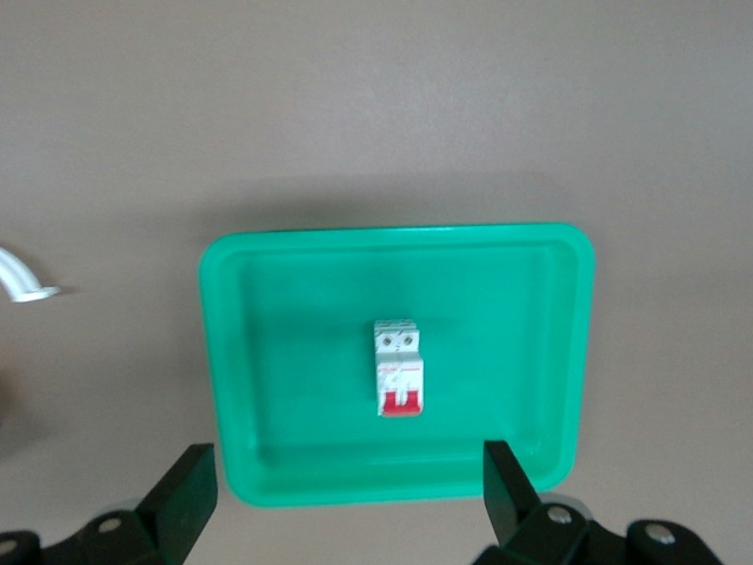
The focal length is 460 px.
**Question:** At what distance from the camera does the green tray at <495, 297> appear? Give it in centimeters.
**Answer:** 41.5 cm

**Question:** What's the green tray at <495, 297>'s width? Give it in centimeters.
**Answer:** 33.0 cm

